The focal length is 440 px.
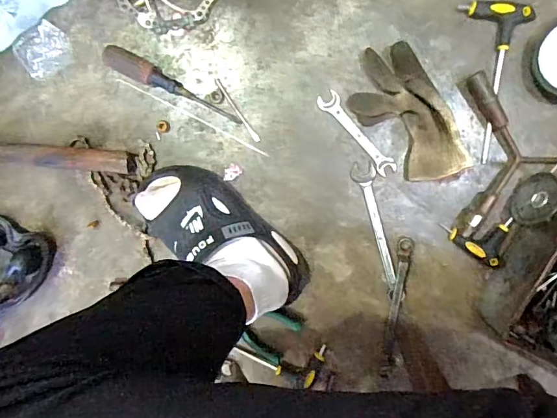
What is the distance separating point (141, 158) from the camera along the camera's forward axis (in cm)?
65.6

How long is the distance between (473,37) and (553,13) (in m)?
0.103

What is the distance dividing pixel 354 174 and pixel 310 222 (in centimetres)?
9.5

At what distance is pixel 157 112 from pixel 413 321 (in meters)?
0.489

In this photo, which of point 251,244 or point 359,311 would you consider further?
point 359,311

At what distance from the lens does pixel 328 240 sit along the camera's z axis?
0.653m

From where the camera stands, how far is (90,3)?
0.630m

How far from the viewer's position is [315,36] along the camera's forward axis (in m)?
0.611

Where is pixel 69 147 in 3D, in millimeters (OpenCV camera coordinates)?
(-323, -96, 673)

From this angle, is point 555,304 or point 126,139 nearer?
point 555,304

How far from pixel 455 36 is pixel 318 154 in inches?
9.57

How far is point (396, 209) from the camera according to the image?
24.87 inches

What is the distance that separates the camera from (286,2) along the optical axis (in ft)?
1.989

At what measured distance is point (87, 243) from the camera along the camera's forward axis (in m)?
0.687

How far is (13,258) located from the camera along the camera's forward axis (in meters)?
0.661

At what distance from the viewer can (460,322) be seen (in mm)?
656

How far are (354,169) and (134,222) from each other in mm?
344

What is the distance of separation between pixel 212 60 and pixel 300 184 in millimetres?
219

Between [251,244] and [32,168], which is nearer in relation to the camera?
[251,244]

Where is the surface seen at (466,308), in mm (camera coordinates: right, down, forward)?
(280, 149, 650)

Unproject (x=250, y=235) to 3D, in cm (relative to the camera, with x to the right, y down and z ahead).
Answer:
(-3.8, 3.6, 60.5)
